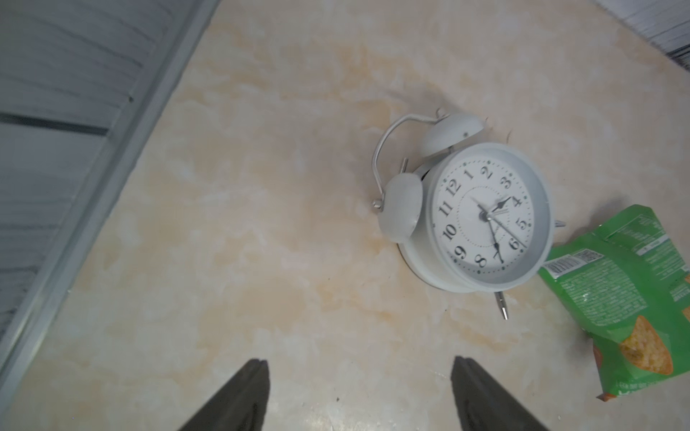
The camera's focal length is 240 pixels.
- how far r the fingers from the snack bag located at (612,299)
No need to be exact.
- 23 cm
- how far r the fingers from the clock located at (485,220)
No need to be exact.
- 14 cm
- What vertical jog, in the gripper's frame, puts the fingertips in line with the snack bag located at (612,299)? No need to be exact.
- 5 cm down
